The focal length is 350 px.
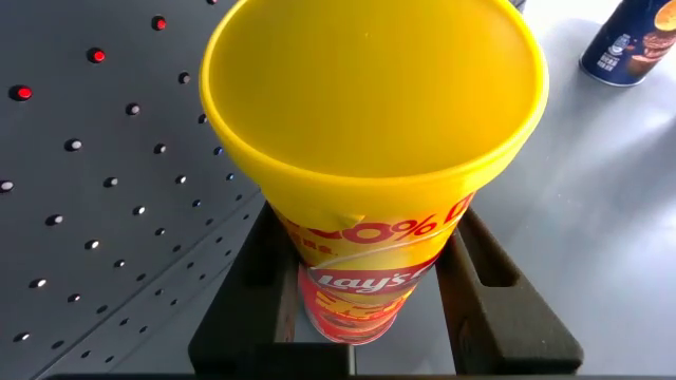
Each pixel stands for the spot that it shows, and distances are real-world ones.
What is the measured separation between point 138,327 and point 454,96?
0.854 ft

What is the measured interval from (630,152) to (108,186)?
1.394ft

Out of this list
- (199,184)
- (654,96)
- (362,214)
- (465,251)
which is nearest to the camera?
(362,214)

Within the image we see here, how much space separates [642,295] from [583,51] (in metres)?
0.316

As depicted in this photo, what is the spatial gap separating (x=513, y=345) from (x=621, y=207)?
0.309 meters

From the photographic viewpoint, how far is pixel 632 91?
1.243 ft

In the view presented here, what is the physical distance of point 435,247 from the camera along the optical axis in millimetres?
85

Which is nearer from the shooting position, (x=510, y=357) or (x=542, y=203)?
(x=510, y=357)

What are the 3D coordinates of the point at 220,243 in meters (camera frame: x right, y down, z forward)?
(-0.084, 0.035, 0.252)

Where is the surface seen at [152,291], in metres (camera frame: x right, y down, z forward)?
(-0.122, 0.064, 0.228)

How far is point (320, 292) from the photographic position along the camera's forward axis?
0.111 metres

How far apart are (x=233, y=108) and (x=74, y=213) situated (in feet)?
0.451

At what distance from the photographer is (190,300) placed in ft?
0.860

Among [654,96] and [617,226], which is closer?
[617,226]

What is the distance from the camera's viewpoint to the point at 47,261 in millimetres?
156

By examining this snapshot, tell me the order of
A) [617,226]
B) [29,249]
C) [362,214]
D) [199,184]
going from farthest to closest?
1. [617,226]
2. [199,184]
3. [29,249]
4. [362,214]

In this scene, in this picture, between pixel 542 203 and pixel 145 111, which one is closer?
pixel 145 111

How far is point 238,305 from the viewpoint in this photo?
75 mm

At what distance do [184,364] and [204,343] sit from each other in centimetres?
20.5

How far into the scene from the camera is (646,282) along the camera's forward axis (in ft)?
0.832

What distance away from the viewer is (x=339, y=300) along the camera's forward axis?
0.109 metres

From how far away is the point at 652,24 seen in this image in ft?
1.010

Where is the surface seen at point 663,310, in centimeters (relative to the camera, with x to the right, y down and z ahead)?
(23.3, 8.2, 24.1)
